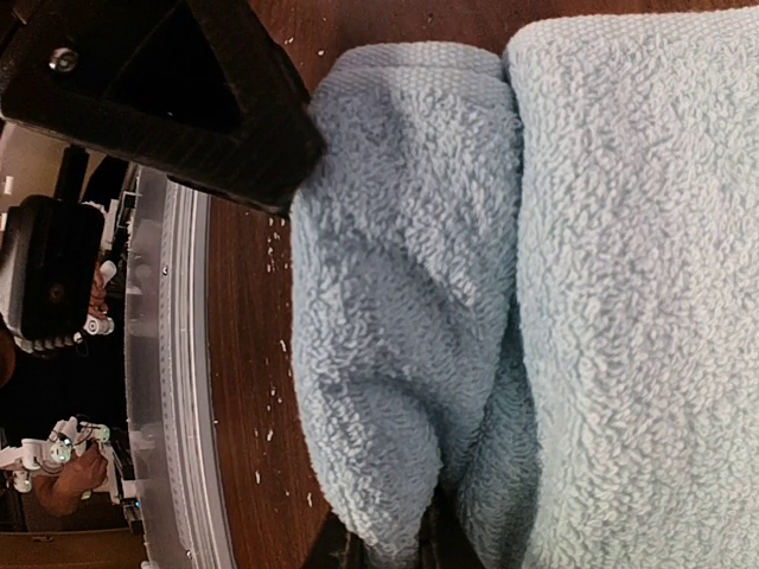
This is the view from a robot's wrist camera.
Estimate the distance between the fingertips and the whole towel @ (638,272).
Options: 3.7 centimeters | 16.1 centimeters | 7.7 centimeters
7.7 centimeters

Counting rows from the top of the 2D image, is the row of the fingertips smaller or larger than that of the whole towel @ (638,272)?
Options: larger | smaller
larger

